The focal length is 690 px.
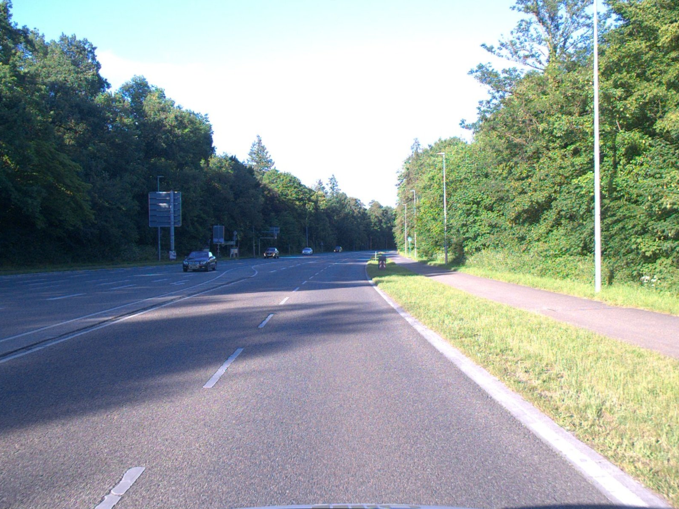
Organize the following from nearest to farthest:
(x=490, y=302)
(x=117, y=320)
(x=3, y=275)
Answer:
1. (x=117, y=320)
2. (x=490, y=302)
3. (x=3, y=275)

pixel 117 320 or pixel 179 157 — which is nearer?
pixel 117 320

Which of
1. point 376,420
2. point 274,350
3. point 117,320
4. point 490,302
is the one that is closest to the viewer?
point 376,420

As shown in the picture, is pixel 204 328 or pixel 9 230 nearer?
pixel 204 328

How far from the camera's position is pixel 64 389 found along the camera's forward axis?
304 inches

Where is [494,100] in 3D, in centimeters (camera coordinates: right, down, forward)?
(933, -883, 4137)

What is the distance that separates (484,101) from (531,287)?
19243 millimetres

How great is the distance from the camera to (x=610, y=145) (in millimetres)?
23409

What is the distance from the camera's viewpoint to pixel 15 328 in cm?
1344

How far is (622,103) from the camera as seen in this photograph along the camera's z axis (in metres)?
22.2

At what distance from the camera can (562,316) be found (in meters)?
16.4

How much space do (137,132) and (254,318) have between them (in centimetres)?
6009

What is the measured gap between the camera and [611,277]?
74.4 feet

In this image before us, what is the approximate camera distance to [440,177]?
54.9 metres

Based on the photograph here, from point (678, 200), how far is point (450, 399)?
11986 mm

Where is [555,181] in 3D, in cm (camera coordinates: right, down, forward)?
(1024, -329, 3262)

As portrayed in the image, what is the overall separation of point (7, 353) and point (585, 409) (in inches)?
321

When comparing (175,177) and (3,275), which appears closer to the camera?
(3,275)

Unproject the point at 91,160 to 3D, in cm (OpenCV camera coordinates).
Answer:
(-2378, -859, 6531)

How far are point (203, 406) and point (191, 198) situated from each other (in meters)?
69.3

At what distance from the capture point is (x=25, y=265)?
48.0m

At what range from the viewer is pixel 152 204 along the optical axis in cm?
6514

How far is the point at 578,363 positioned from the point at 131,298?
1523 cm
